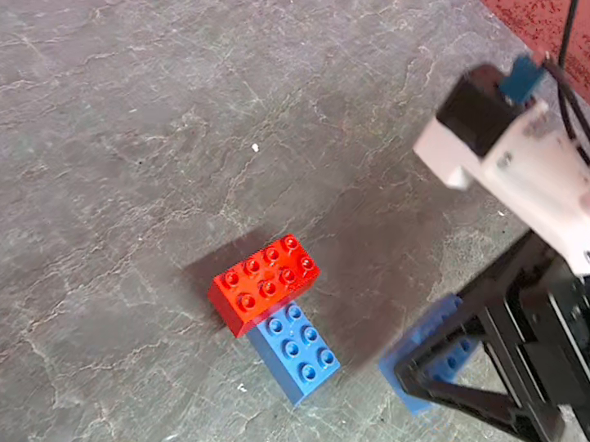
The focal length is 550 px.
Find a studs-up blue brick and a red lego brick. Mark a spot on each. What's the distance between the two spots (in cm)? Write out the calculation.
Studs-up blue brick: at (292, 350), depth ≈ 33.1 cm
Red lego brick: at (270, 278), depth ≈ 33.3 cm
Gap in the image plane ≈ 4.2 cm
Depth gap = 33.3 - 33.1 = 0.2 cm
Distance = √(gap in the image plane² + depth gap²) = √(4.2² + 0.2²) = 4.2 cm
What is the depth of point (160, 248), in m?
0.362
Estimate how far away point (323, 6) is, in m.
0.595
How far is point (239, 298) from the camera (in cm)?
31.4
